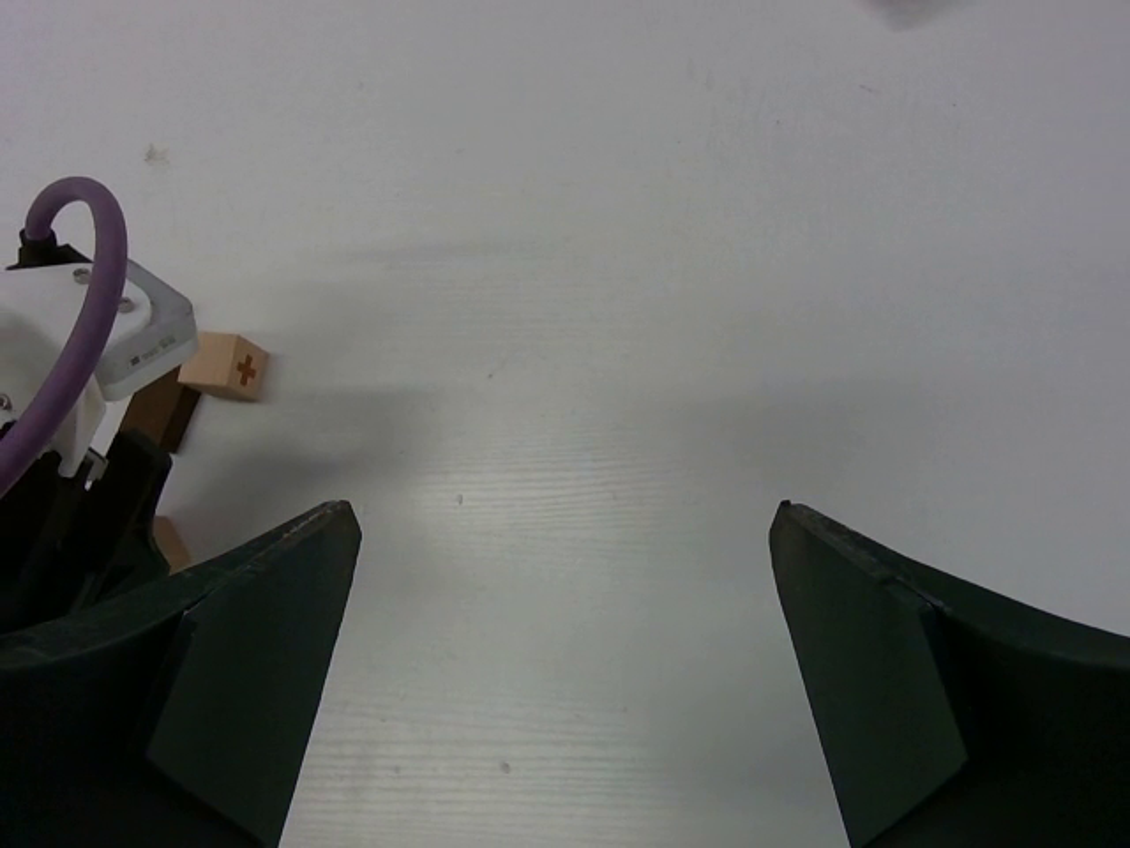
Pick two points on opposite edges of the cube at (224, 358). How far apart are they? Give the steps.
Real span ≈ 3.3 cm
Edge pixels: (217, 394), (230, 334)
Apparent span = √((230 − 217)² + (394 − 334)²) = 61 px
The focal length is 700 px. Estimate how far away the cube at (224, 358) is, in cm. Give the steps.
Distance = focal length × real span / apparent span = 700 × 3.3 / 61 = 37.9 cm
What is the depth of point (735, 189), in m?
0.383
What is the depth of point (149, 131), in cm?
44.4
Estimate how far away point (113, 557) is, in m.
0.264
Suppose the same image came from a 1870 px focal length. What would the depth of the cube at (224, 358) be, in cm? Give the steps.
Distance = focal length × real span / apparent span = 1870 × 3.3 / 61 = 101.2 cm
